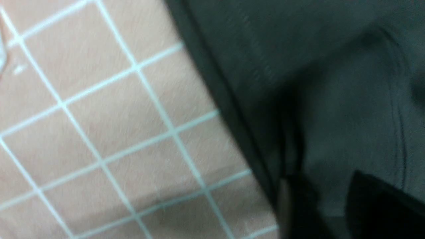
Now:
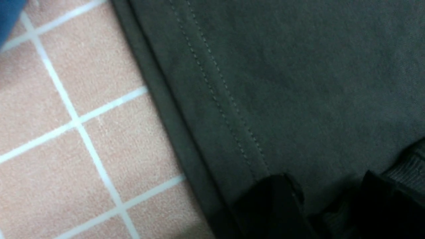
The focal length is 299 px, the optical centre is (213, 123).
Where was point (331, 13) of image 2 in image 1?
out of view
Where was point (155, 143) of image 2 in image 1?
[162, 14]
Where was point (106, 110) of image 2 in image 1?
out of view
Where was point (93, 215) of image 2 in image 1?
[118, 73]
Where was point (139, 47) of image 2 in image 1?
out of view
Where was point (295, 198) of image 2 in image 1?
on the gripper
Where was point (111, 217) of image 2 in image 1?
[131, 75]
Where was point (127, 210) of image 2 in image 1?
[143, 70]
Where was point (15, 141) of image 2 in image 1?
[52, 10]
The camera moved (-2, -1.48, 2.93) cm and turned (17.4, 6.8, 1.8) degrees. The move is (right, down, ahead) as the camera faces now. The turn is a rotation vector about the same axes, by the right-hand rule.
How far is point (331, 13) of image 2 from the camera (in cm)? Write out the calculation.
Match in image 1: out of view, so can't triangulate
Estimated depth ≈ 12.2 cm
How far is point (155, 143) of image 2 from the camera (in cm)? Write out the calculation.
Match in image 1: (162, 14)
Lens distortion: small
Without the rotation = (162, 14) rotated by (-17.4, -6.8, -1.8) degrees = (127, 110)
Disparity in y = 110 − 143 = -33 px
Pixels from centre = 110 − 123 = -13 px
Depth = (focal length × move down − pixels from centre × move ahead) ÷ disparity = (299 × (-1.48) − (-13) × 2.93) ÷ (-33) = (-442.52 − (-38.09)) ÷ (-33) = -404.43 ÷ (-33) = 12.3 cm
